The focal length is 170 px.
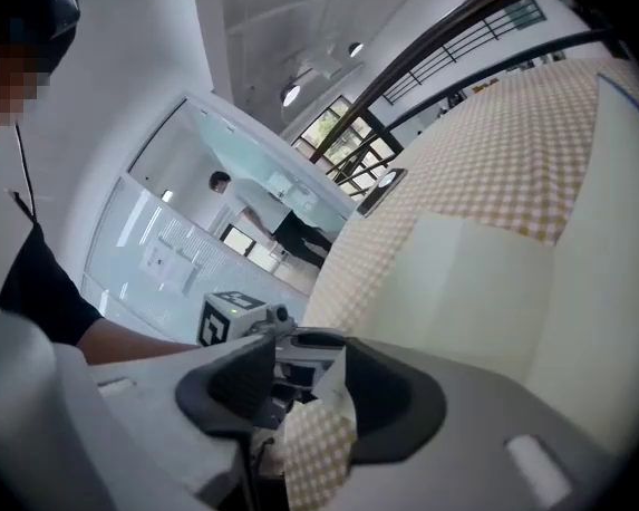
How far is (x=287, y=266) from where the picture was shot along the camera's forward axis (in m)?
4.55

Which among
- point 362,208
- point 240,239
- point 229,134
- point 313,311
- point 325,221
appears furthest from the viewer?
point 240,239

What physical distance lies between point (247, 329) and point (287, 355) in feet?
0.17

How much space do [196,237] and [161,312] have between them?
34.39 inches

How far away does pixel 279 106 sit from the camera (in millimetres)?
3439

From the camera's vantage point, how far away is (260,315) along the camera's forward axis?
0.604 ft

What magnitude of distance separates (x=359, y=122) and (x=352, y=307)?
7.58 meters

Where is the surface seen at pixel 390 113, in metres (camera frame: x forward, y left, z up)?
(5.361, -2.972, 5.735)

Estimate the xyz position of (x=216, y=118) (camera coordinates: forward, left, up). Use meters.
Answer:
(1.150, 0.943, 1.292)

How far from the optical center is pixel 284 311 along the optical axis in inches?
8.27

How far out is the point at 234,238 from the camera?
4.46 meters

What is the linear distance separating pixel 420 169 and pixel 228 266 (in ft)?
4.97

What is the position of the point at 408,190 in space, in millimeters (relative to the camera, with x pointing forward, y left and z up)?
(344, -202, 146)

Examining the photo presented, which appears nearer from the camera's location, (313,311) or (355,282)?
(355,282)

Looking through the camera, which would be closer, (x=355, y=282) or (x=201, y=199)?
(x=355, y=282)

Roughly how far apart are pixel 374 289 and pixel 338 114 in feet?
23.83

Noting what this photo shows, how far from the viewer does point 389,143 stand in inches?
36.12

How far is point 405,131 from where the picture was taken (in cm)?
499.1

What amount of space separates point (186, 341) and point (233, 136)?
2.16 metres

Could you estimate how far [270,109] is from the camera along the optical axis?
3.40 meters

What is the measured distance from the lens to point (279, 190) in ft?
7.03

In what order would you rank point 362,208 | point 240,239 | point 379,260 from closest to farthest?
point 379,260
point 362,208
point 240,239

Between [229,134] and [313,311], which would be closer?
[313,311]
